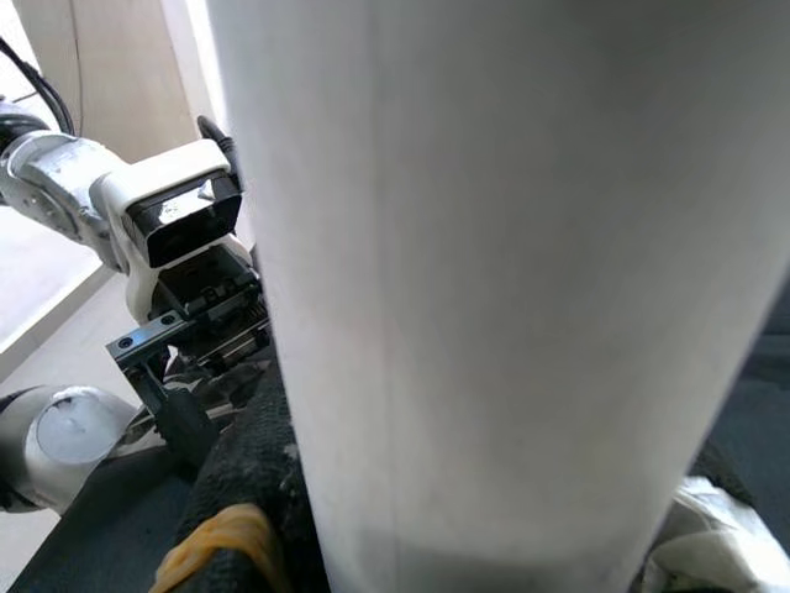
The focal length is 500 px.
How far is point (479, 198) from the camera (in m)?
0.042
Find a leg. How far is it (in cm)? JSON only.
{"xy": [520, 285], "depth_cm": 4.5}
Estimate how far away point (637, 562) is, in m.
0.064
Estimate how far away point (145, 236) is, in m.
0.179
